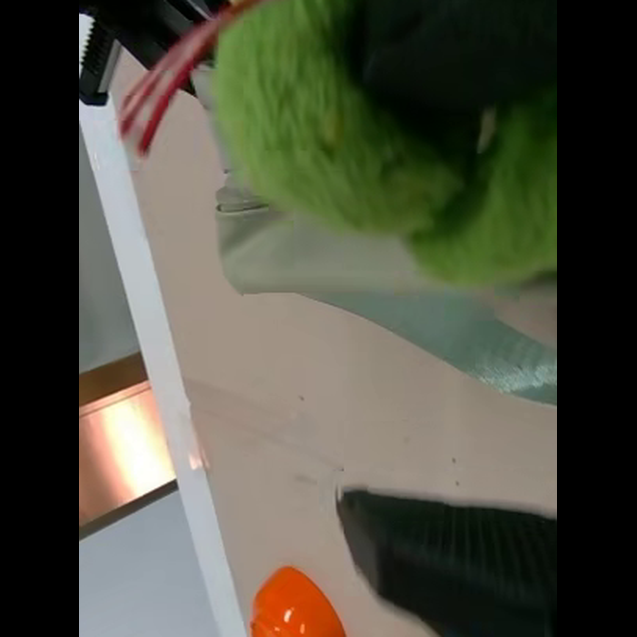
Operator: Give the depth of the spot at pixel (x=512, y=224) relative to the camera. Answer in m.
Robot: 0.090 m or so.
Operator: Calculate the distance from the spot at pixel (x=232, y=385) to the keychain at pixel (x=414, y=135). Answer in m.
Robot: I'd say 0.485 m.
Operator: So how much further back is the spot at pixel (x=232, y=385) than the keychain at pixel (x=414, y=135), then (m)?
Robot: 0.469 m behind.
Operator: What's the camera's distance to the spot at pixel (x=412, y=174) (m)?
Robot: 0.088 m, roughly.
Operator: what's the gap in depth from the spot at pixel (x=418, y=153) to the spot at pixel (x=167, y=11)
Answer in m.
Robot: By about 0.140 m.
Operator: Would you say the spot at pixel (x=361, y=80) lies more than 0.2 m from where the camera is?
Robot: nope
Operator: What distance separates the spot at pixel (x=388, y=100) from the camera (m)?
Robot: The camera is 0.084 m from the spot at pixel (x=388, y=100).
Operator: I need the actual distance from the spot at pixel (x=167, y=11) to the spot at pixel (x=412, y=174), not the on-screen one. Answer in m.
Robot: 0.178 m
